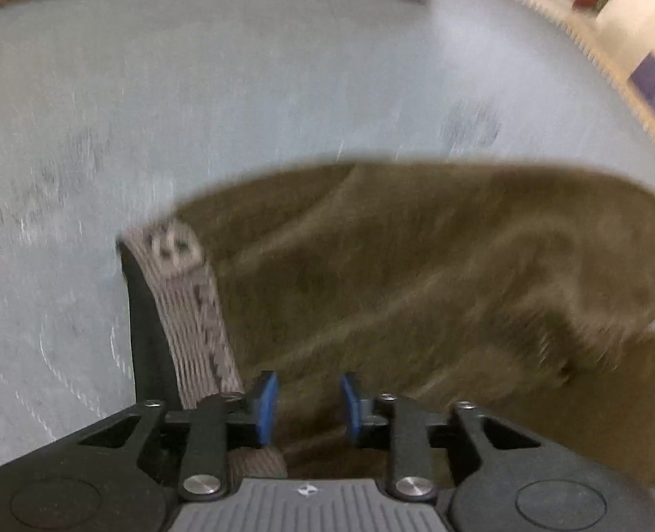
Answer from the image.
Estimate the camera's range to the spot at (361,114). Give it in cm. No need to be exact. Digits only.
33
Depth reading at the spot at (487,347), in cm? No need to be exact. Digits only.
20
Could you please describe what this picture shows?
A brown piece of fabric with a patterned, ribbed band along one edge lies on a grey surface, with the open jaws of a black gripper in the foreground.
Say the depth of the spot at (519,97). Give it in cm. No need to be exact. Digits only.
46
Depth estimate for the point @ (175,90), please. Give it in cm. No need to be exact. Digits only.
28
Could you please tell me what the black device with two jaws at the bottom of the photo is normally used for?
It is normally used for grasping and moving objects.
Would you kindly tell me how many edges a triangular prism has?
A triangular prism has nine edges.
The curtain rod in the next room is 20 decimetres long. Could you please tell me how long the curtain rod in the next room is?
20 decimetres
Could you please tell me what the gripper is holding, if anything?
The gripper does not appear to be holding anything.
